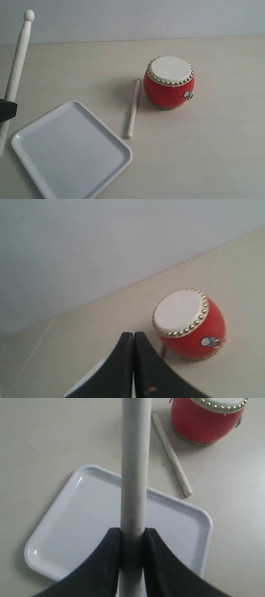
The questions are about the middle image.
Given the gripper's current pointing direction, how far ahead of the fingertips is the drum @ (190, 324), in centimeters? Just the number.
Answer:
21.8
left or right for the drum @ (190, 324)
Answer:
right
